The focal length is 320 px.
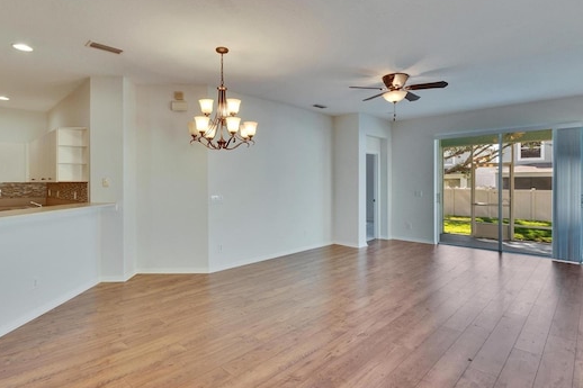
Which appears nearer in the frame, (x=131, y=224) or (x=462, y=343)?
(x=462, y=343)

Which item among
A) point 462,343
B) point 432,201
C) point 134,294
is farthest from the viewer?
point 432,201

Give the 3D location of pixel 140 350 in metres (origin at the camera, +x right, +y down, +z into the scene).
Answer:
(-1.27, 1.31, 2.72)

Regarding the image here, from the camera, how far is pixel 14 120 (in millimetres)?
6288

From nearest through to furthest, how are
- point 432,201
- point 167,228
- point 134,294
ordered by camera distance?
point 134,294 → point 167,228 → point 432,201

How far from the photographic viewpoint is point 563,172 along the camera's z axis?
5.48m

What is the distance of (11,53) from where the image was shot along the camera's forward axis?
3559 mm

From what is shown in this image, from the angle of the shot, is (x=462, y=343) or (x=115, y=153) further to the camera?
(x=115, y=153)

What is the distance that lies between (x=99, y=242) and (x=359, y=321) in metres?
3.66

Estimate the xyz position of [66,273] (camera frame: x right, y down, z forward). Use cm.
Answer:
(-273, 97, 393)

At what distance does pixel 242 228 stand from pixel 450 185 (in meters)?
4.84

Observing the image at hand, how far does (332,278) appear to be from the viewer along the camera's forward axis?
4680 millimetres

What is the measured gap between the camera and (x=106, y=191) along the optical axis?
450cm

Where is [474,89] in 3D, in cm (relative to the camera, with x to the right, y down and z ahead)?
(286, -164, 490)

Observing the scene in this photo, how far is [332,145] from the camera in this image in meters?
7.08

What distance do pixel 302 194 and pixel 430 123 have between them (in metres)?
3.41

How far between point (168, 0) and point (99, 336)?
299 cm

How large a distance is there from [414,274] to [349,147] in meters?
3.05

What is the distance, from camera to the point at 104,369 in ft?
8.03

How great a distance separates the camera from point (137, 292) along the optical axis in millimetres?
4077

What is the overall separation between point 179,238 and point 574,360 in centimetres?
466

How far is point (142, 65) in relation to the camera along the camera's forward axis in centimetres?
395
